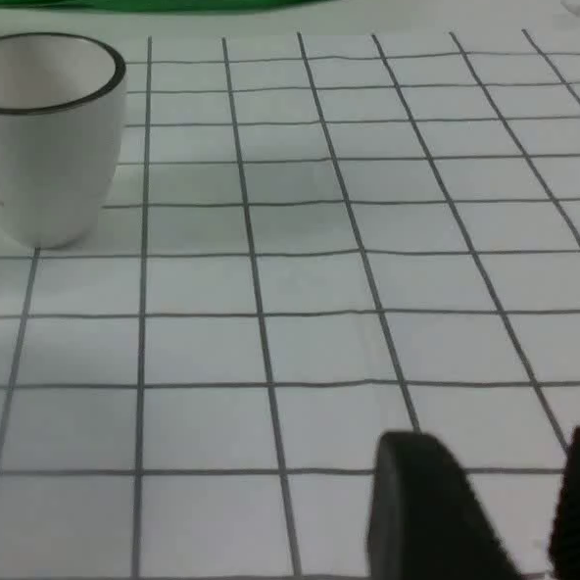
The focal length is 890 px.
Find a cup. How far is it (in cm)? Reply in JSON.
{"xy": [31, 86], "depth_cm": 40.5}
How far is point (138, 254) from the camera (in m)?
0.399
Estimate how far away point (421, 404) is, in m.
0.325
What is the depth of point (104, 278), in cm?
38.6
